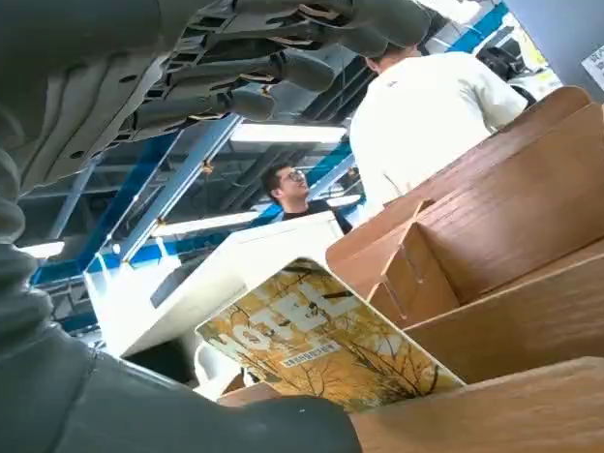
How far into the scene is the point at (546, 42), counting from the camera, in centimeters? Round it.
25 centimeters
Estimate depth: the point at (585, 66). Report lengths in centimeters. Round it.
23 centimeters
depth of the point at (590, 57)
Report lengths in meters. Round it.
0.23 meters
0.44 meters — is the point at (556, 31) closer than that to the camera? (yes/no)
yes
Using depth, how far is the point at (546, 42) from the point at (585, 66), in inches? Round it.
1 inch
